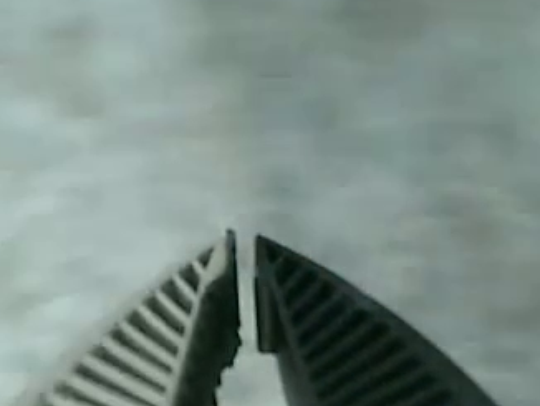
By my estimate, the point at (356, 272) is 14.6 cm from the camera.
A string stretched from the point at (110, 377) to the point at (353, 217) would measure 6.1 cm.
Comparing how far the point at (353, 217) and the point at (110, 377) are from the camera, the farther is the point at (353, 217).
The 3D distance between the point at (113, 173) and the point at (476, 219) comes to 7.0 cm.
In camera coordinates, the point at (494, 50) has a depth of 13.1 cm.
